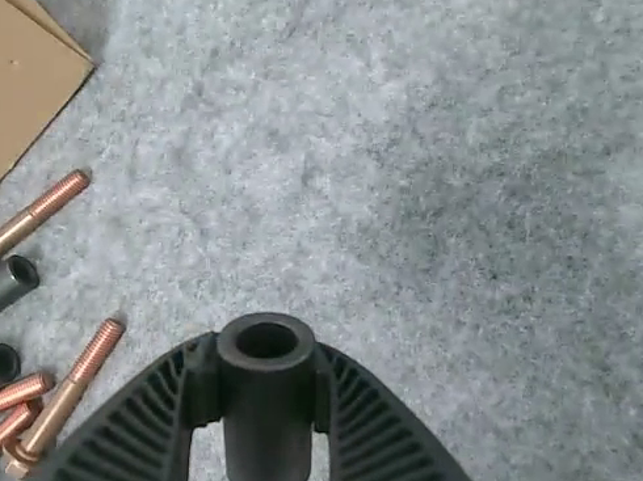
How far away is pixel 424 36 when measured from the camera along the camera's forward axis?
24.1cm

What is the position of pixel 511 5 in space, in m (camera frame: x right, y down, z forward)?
(0.072, -0.090, 0.233)

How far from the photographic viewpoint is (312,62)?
10.02 inches

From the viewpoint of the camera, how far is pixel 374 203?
231mm

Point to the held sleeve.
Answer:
(267,435)

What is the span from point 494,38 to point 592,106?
0.045m

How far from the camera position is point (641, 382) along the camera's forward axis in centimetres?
18.9

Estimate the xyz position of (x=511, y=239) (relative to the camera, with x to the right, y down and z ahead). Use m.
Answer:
(0.067, 0.000, 0.212)

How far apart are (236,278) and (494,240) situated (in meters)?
0.102

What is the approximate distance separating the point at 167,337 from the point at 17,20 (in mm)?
147

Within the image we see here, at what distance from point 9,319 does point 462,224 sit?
0.210 meters

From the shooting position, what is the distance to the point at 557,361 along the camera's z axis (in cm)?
19.8

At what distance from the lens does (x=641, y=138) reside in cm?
20.7

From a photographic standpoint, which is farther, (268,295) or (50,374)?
(50,374)

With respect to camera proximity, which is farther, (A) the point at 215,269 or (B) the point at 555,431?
(A) the point at 215,269

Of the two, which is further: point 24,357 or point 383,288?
point 24,357

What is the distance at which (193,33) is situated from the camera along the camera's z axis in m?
0.279

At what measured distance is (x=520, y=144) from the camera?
21.9 cm
